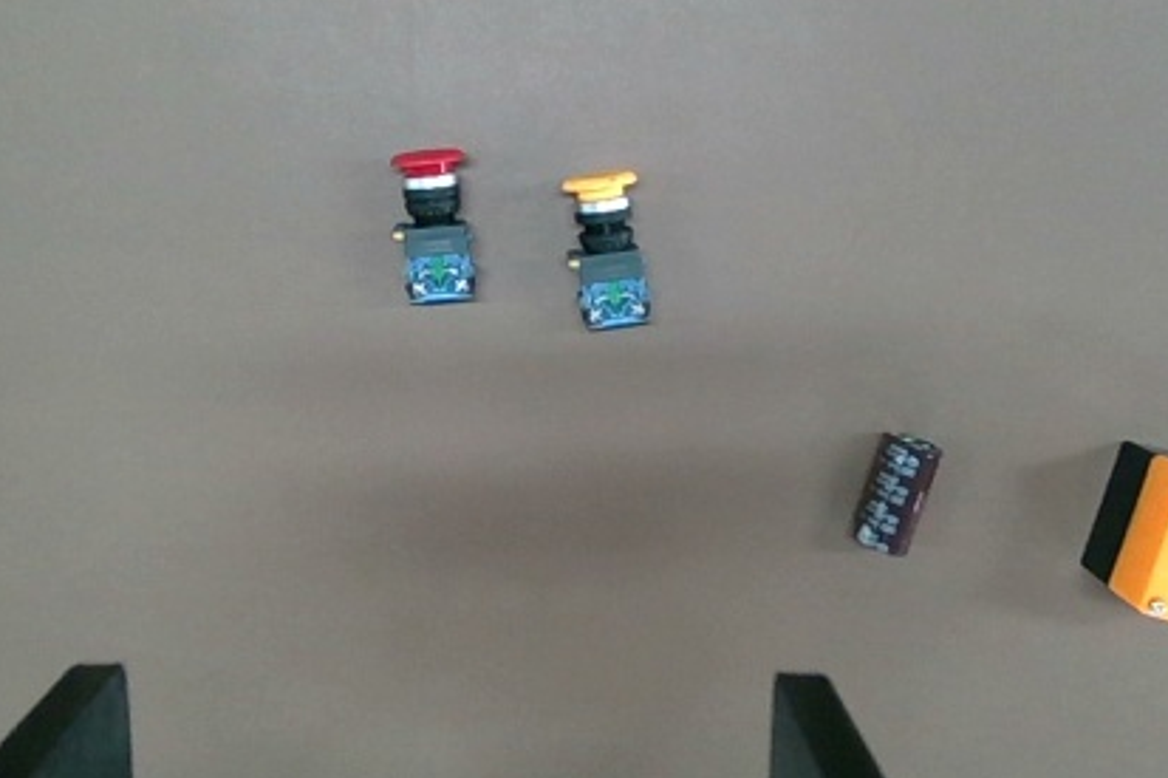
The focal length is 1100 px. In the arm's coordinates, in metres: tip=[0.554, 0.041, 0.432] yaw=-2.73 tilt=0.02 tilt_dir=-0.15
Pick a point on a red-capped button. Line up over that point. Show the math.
Red-capped button: pixel (428, 162)
Spot straight below the gripper: (520, 327)
Gap right in the image ≈ -0.045 m
Gap up in the image ≈ 0.089 m
Image right, in the arm's axes = (cos(yaw), sin(yaw)) = (cos(-2.73), sin(-2.73)) = (-0.916, -0.400)
Image up, in the arm's axes = (-sin(yaw), cos(yaw)) = (0.400, -0.916)
Move = gap right × image right + gap up × image up = -0.045 × (-0.916, -0.400) + 0.089 × (0.400, -0.916) = (0.077, -0.064) m
Goal = tip + move = (0.554, 0.041) + (0.077, -0.064) = (0.631, -0.023) m
Length of the move = √(0.077² + (-0.064)²) = 0.100 m
Lined up before moving (within 0.02 m)? 0.100 ≥ 0.02, so no
